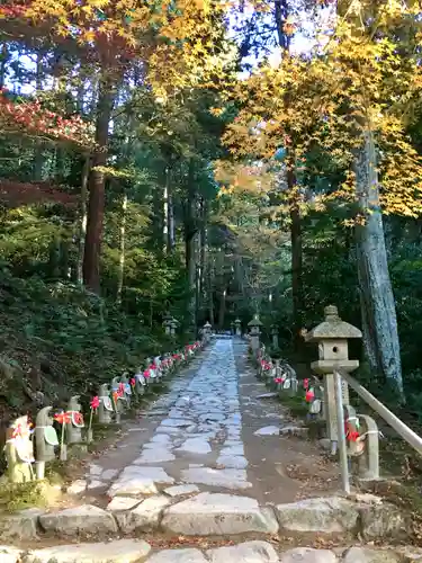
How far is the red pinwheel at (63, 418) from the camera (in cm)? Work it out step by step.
Opposite edges: (53, 417), (71, 417)
Real size ≈ 16.1 cm
Size in pixels = 71 − 53 = 18 px
Focal length ≈ 490 px
Distance = focal length × real size / size in pixels = 490 × 16.1 / 18 = 438.3 cm
